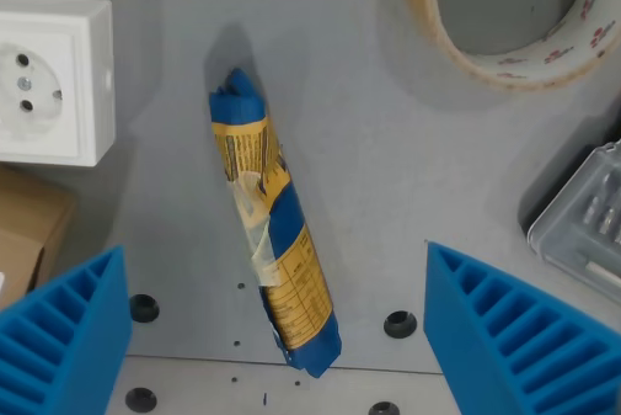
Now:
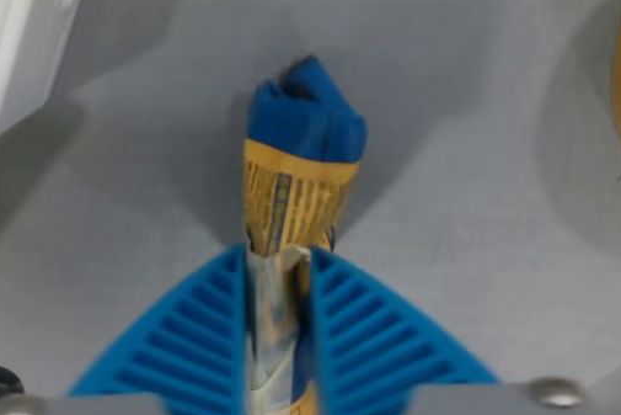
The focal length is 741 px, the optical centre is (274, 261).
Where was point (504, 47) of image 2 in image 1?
[342, 22]
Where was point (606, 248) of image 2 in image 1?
[454, 110]
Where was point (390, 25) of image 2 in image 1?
[276, 33]
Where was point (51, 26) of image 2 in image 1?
[105, 100]
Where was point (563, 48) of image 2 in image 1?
[375, 10]
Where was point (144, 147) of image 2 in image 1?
[173, 145]
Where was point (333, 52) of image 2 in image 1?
[252, 58]
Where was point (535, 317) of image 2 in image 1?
[431, 166]
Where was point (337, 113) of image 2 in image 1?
[255, 92]
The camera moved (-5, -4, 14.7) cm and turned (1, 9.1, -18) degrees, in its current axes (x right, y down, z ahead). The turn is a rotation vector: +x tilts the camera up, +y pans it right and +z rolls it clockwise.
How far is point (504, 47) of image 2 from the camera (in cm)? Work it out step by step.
Same point in image 1: (342, 22)
Lens distortion: small
With the camera's turn undone = (342, 22) rotated by (-1, -9.1, 18) degrees = (293, 52)
Parallax in x = 293 - 504 = -211 px
Pixels from centre = 293 - 274 = 19 px
Depth = (focal length · move right - pixels from centre · move ahead) / parallax = (741 · (-5) - 19 · 14.7) / (-211) = (-3705 - 279.3) / (-211) = -3984.3 / (-211) = 18.9 cm
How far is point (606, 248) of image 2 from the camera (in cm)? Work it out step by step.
Same point in image 1: (454, 110)
Lens distortion: small
With the camera's turn undone = (454, 110) rotated by (-1, -9.1, 18) degrees = (369, 170)
Parallax in x = 369 - 606 = -237 px
Pixels from centre = 369 - 274 = 95 px
Depth = (focal length · move right - pixels from centre · move ahead) / parallax = (741 · (-5) - 95 · 14.7) / (-237) = (-3705 - 1396.5) / (-237) = -5101.5 / (-237) = 21.5 cm
